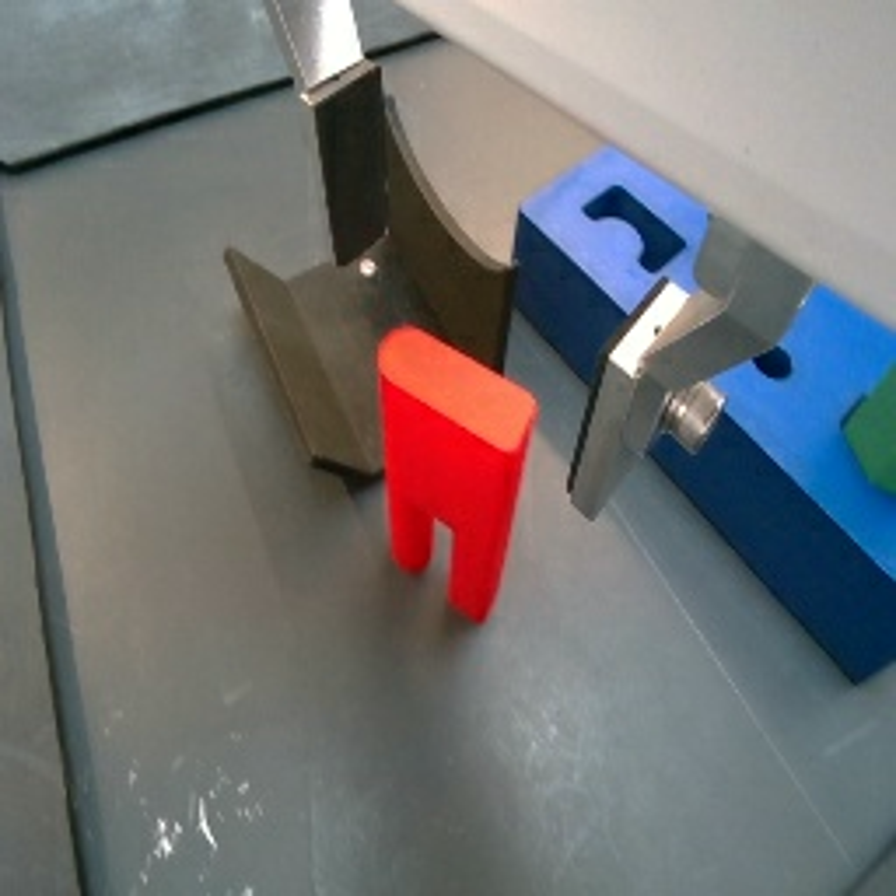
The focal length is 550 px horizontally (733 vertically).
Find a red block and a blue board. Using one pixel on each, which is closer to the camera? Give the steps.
Red block: pixel (456, 432), depth ≈ 16.9 cm
Blue board: pixel (778, 477), depth ≈ 22.7 cm
Compare the depths: 16.9 < 22.7
Closer to the camera: red block
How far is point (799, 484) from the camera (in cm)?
22.1
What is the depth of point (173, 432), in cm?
28.6
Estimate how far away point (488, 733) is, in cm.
22.4
